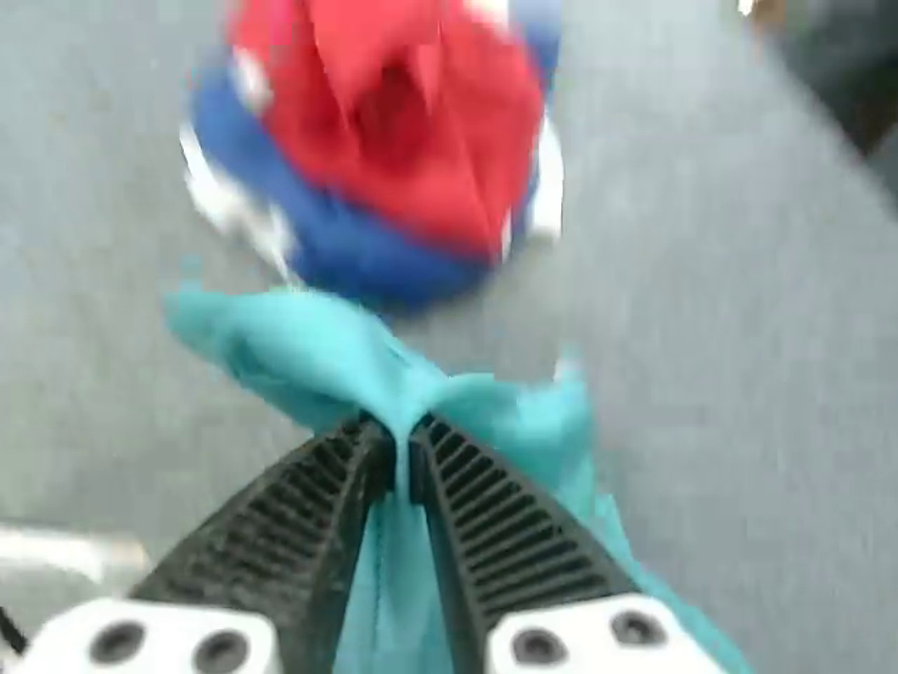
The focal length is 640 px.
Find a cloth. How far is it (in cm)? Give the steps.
Location: (403, 106)
Edges: (234, 47), (529, 152)
Size in the image = sqrt((529 - 234)**2 + (152 - 47)**2) = 313 px
Real size ~ 17.6 cm
Depth = focal length * real size / size in the image = 640 * 17.6 / 313 = 36.0 cm
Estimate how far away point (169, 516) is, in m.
0.338
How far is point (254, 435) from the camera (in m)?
0.354
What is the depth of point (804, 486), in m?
0.362
